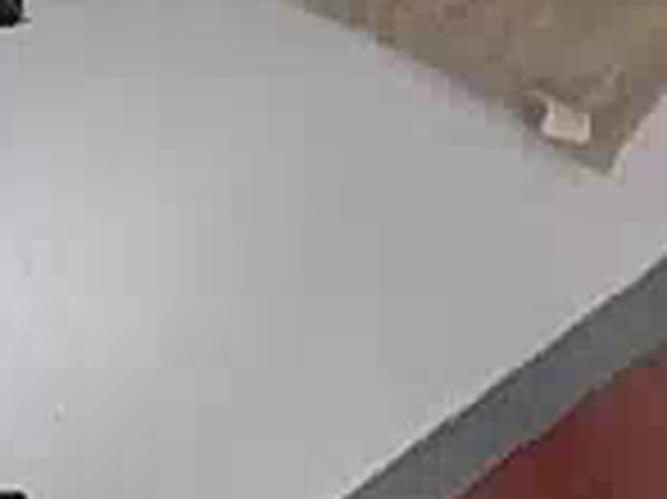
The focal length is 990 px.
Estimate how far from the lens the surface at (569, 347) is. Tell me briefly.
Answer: That's 203.0 cm.
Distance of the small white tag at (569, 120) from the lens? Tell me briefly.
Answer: Its depth is about 41.7 cm.
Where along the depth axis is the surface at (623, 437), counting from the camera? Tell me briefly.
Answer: 240.0 cm.
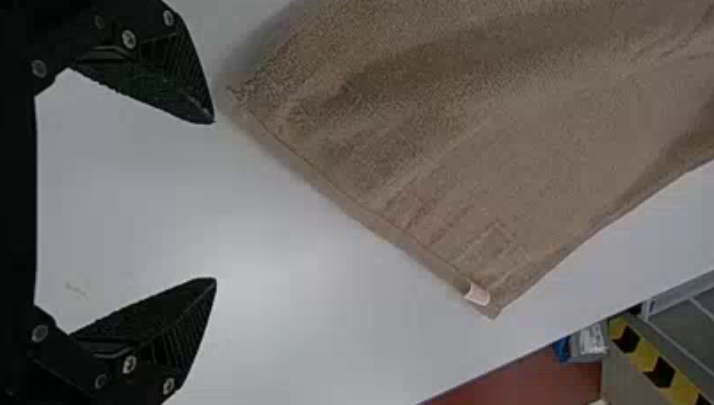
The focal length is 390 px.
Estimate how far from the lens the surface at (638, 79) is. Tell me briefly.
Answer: That's 28.3 cm.
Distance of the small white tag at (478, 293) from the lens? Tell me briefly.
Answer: Its depth is about 35.6 cm.
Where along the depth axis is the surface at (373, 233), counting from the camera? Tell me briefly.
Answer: 30.4 cm.
